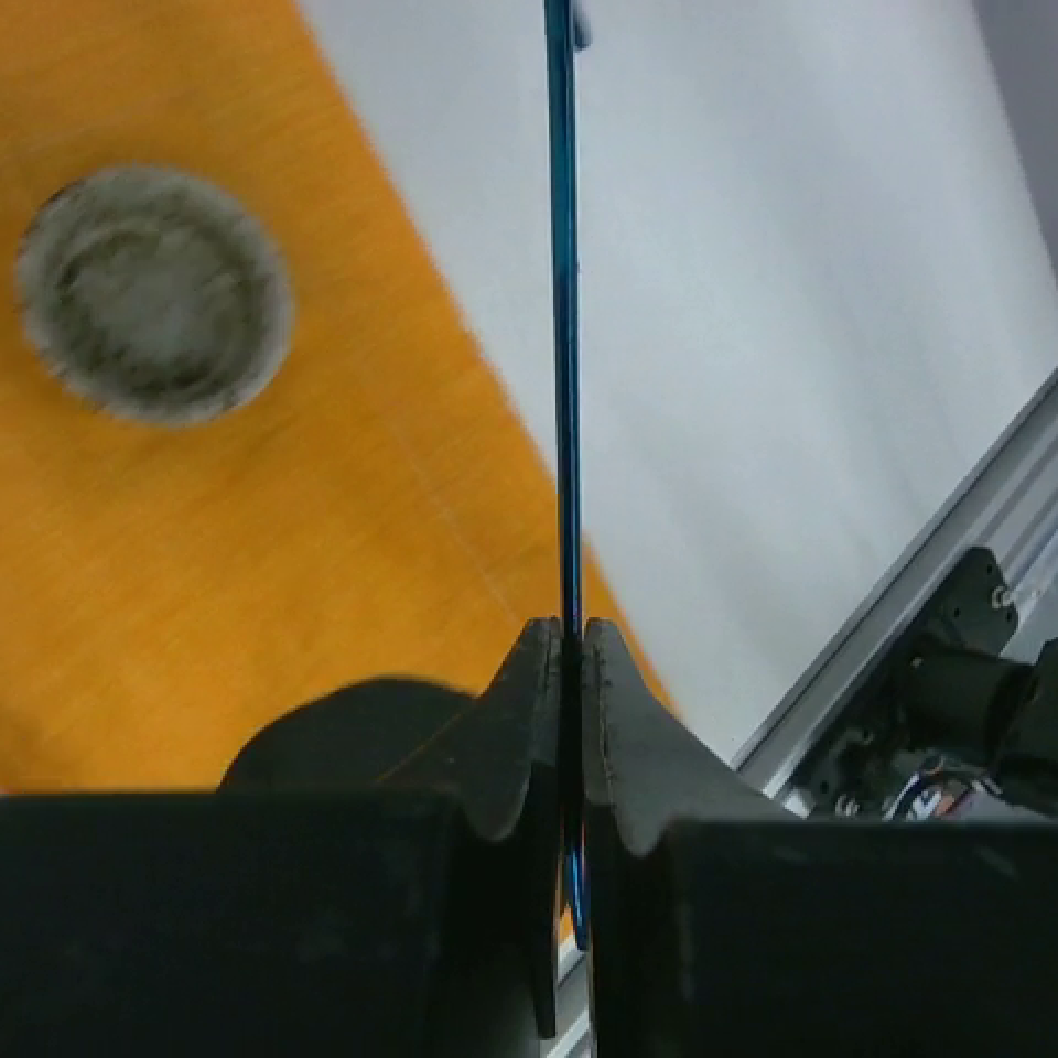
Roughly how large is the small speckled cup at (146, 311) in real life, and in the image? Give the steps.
Physical size ~ 7.1 cm
Opposite edges: (99, 406), (211, 183)
Size in the image = sqrt((211 - 99)**2 + (406 - 183)**2) = 250 px
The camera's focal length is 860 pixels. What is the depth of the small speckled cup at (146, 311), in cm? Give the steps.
Distance from the camera = focal length * physical size / size in the image = 860 * 7.1 / 250 = 24.4 cm
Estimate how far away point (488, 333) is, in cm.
33.7
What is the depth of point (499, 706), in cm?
10.2
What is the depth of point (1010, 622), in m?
0.550
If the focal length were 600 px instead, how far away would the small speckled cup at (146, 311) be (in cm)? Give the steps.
Distance from the camera = focal length * physical size / size in the image = 600 * 7.1 / 250 = 17.0 cm
